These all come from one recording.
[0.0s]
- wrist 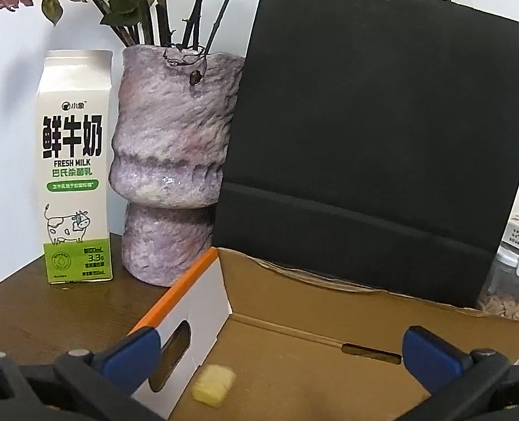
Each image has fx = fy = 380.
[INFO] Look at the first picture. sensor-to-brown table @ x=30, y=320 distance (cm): 29.7
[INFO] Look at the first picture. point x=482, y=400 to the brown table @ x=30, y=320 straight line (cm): 35.5
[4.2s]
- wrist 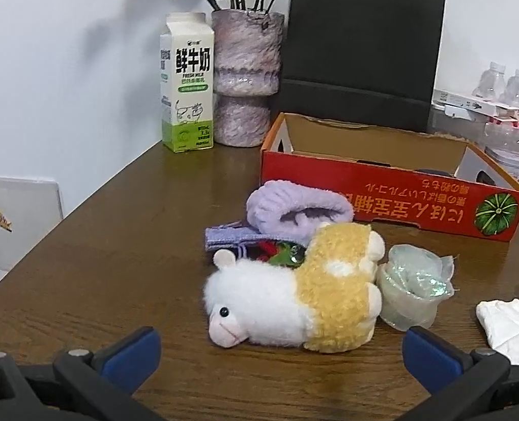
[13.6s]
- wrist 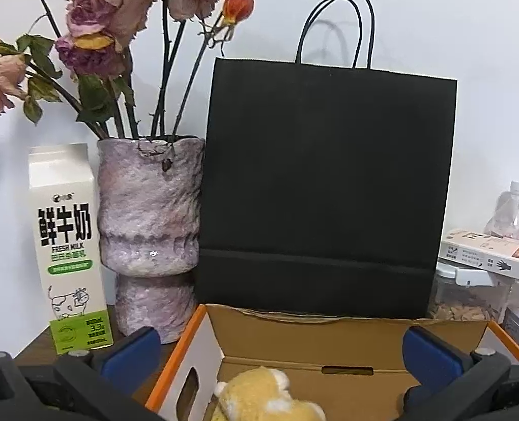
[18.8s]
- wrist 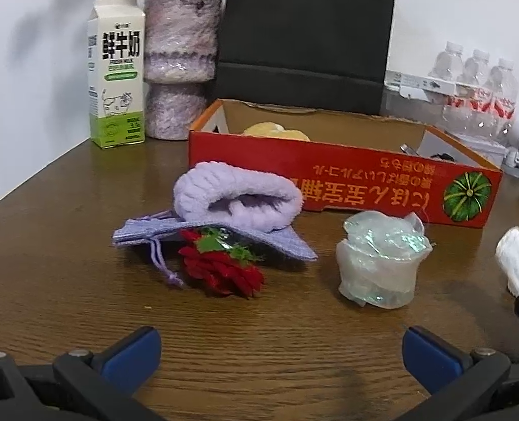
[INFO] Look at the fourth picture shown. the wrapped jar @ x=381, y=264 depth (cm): 21.8
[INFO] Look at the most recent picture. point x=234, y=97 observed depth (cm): 56.1
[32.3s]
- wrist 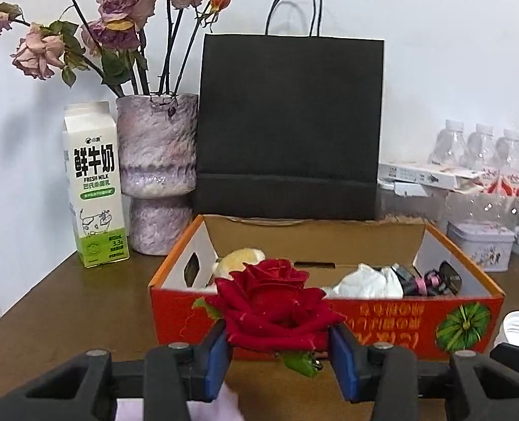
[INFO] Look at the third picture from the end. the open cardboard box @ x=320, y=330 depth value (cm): 38.4
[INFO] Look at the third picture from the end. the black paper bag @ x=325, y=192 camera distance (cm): 37.7
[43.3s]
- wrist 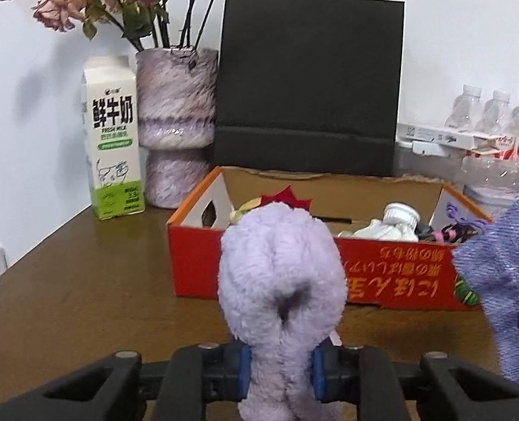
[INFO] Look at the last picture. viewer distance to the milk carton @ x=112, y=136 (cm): 50.0
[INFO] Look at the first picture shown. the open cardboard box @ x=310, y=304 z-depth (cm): 33.0
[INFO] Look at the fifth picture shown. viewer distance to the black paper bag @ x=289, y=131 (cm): 51.3
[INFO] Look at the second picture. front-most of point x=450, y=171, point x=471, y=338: point x=471, y=338
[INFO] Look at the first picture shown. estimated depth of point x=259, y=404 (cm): 25.8
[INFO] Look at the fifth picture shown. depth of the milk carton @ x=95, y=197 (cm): 50.4
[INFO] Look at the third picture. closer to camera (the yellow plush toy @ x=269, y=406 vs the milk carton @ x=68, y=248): yellow plush toy
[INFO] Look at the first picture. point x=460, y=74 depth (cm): 26.1
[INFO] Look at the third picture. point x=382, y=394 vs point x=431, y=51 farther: point x=431, y=51
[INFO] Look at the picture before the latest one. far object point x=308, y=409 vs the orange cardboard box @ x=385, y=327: orange cardboard box @ x=385, y=327
